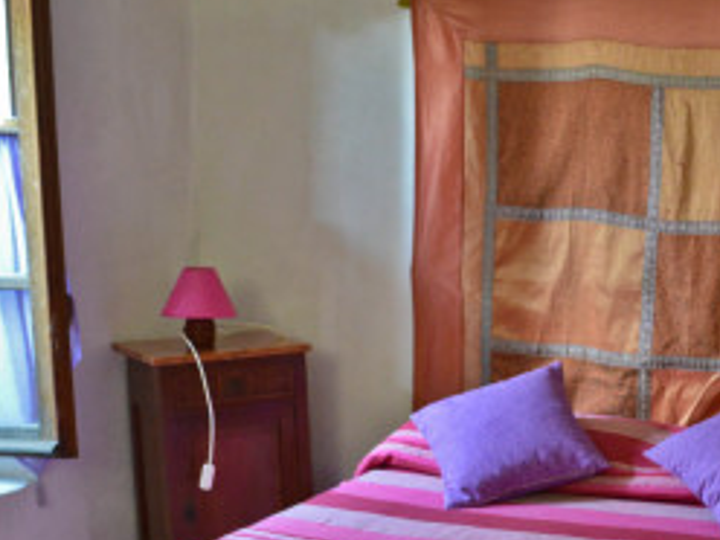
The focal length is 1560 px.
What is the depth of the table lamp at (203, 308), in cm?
453.9
